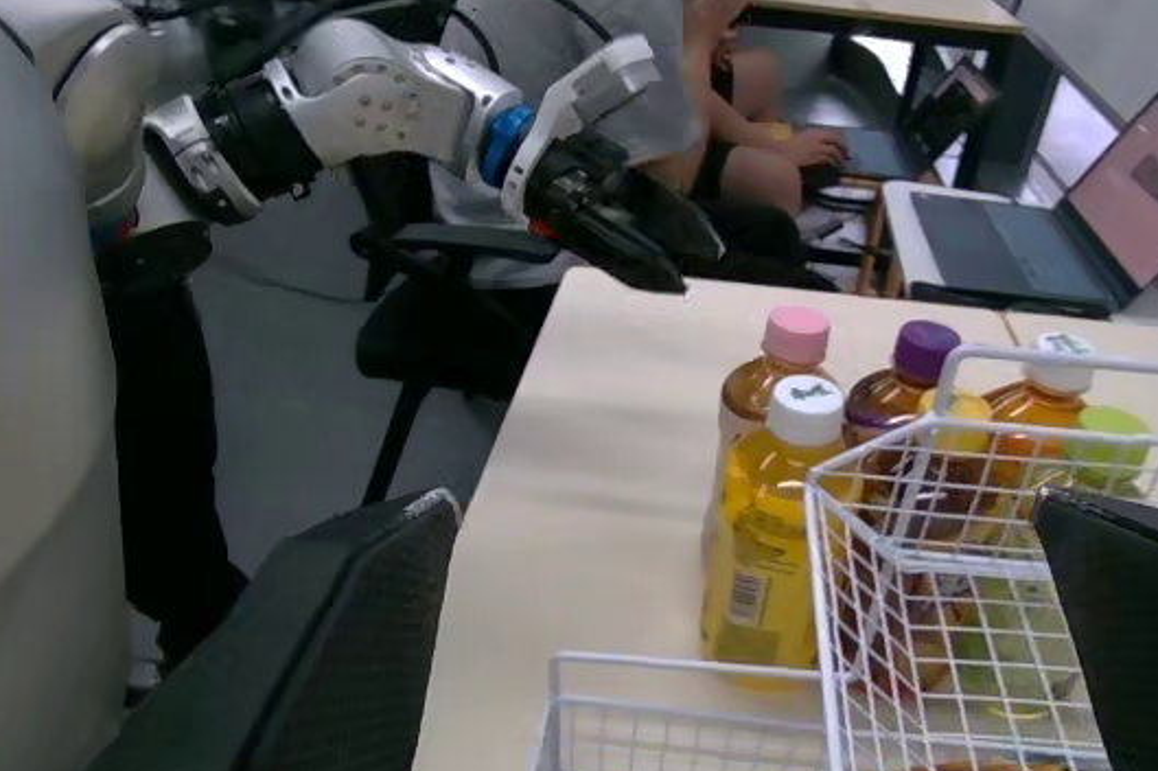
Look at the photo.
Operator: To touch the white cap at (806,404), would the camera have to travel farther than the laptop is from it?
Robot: No.
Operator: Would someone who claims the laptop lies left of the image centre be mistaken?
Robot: Yes.
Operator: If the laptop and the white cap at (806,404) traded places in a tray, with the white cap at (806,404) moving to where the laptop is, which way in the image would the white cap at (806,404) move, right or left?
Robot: Right.
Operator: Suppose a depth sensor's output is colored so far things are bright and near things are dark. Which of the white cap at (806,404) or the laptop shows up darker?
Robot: The white cap.
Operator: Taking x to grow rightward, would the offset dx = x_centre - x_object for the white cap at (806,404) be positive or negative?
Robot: Negative.
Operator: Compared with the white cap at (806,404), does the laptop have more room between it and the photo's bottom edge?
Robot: Yes.
